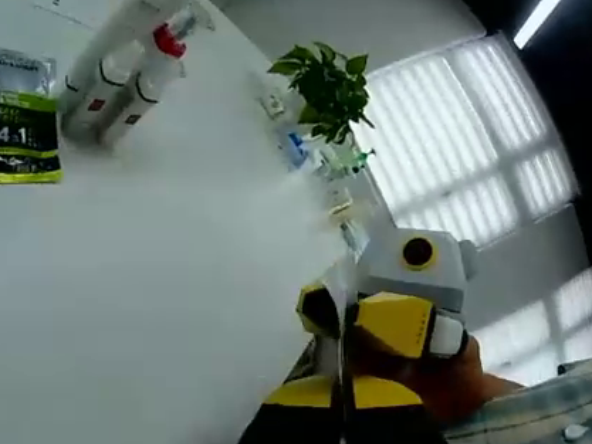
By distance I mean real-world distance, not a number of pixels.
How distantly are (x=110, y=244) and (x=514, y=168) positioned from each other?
8.397 feet

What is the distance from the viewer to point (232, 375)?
301mm

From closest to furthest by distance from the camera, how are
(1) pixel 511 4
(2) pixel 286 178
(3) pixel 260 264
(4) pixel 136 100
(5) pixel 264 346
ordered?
1. (4) pixel 136 100
2. (5) pixel 264 346
3. (3) pixel 260 264
4. (2) pixel 286 178
5. (1) pixel 511 4

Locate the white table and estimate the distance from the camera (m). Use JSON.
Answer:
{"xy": [127, 288], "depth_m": 0.235}

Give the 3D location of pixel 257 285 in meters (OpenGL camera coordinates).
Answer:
(-0.059, -0.096, -0.446)

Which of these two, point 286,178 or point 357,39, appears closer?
point 286,178

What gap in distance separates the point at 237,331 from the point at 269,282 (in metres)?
0.138

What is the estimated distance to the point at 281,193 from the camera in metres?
0.739

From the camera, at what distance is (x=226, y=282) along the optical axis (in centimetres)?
38.1

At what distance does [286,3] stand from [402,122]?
1643mm

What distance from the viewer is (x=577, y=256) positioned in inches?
67.69

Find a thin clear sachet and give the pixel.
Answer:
[340, 356]

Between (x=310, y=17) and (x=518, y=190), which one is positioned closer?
(x=518, y=190)

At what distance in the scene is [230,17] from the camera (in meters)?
2.478

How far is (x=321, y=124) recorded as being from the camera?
95.8 cm

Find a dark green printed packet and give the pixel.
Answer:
[6,135]

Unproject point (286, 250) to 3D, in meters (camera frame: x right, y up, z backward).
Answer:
(-0.020, -0.057, -0.604)

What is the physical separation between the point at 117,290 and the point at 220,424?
163 mm

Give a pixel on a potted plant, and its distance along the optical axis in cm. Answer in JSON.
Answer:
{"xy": [325, 90], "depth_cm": 88.3}

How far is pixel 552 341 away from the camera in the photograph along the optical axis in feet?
5.931

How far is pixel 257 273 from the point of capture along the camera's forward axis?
46.7 centimetres
